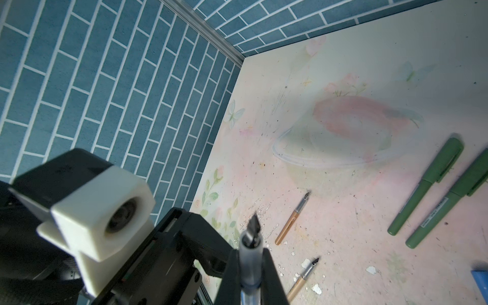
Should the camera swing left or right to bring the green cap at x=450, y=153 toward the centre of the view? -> right
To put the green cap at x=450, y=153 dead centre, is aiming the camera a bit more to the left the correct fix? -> no
